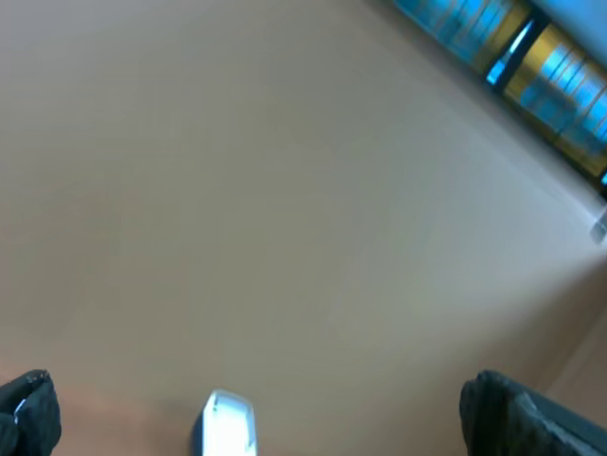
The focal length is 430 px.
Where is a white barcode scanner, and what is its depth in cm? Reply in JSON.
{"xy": [222, 431], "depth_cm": 71.2}
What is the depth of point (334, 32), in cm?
66.8
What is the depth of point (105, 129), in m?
0.631
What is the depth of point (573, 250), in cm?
91.7
